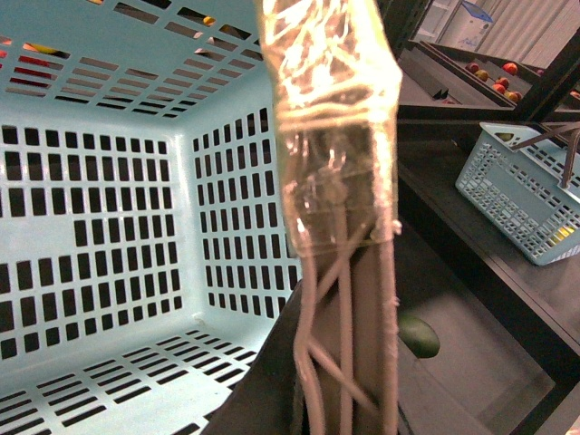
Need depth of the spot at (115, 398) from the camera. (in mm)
231 millimeters

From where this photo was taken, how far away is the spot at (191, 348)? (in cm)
28.9 centimeters

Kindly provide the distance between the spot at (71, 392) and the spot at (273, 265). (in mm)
161 millimeters

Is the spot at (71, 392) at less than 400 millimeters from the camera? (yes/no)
Yes

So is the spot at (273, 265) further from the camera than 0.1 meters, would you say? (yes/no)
Yes

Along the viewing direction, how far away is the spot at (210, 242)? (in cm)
33.0 centimeters

